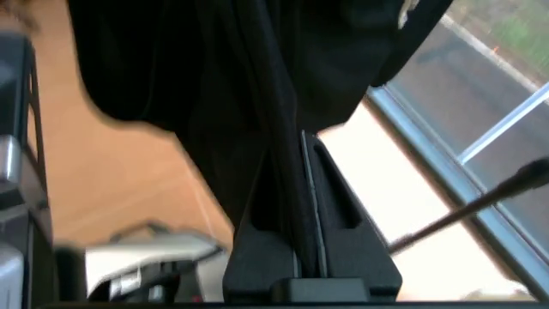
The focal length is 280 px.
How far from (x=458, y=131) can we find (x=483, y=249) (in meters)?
0.487

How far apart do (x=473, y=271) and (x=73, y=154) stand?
5.816 feet

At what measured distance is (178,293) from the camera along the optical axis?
0.813 m

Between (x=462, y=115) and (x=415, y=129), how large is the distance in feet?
0.631

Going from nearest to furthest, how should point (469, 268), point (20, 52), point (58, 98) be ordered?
point (20, 52) < point (469, 268) < point (58, 98)

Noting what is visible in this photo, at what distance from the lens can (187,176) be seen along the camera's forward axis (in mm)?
1223

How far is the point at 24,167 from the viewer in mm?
316

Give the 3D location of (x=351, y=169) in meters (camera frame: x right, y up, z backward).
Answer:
(0.336, -0.064, -1.220)

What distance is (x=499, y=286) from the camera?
89.8 centimetres

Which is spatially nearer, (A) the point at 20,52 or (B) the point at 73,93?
(A) the point at 20,52

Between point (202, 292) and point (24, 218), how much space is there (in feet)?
1.972

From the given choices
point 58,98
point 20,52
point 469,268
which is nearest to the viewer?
point 20,52

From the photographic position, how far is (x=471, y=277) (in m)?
1.013

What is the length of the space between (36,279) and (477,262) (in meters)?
1.296

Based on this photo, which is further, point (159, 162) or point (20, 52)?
point (159, 162)

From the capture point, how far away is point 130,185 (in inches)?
47.29

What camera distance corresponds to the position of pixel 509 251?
103.2 cm

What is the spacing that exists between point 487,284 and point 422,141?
599mm

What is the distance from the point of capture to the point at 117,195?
3.880 ft

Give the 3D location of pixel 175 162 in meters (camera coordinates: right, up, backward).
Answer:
(-0.456, -0.035, -1.256)

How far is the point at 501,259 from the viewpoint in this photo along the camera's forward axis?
3.424ft

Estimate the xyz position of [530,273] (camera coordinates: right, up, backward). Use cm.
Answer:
(93.1, -43.2, -100.2)
